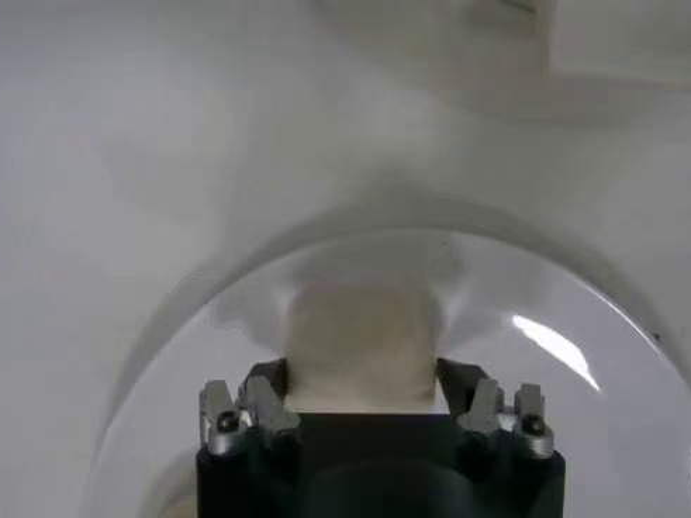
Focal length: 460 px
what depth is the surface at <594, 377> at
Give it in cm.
24.0cm.
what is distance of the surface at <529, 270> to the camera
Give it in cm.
22.5cm.
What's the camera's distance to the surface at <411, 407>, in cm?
22.9cm.
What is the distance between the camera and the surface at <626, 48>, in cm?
26.0cm.
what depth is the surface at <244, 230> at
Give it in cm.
24.7cm.
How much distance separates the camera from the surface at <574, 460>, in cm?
24.3cm.
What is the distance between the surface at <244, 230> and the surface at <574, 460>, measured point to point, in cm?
21.4cm.
